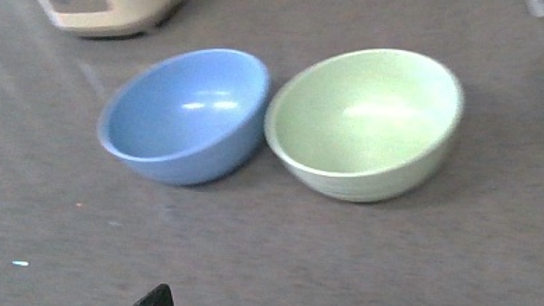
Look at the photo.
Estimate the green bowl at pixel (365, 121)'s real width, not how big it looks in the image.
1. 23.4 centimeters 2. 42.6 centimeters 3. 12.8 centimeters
3. 12.8 centimeters
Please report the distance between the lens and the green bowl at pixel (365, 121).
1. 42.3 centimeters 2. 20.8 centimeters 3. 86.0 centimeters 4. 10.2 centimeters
1. 42.3 centimeters
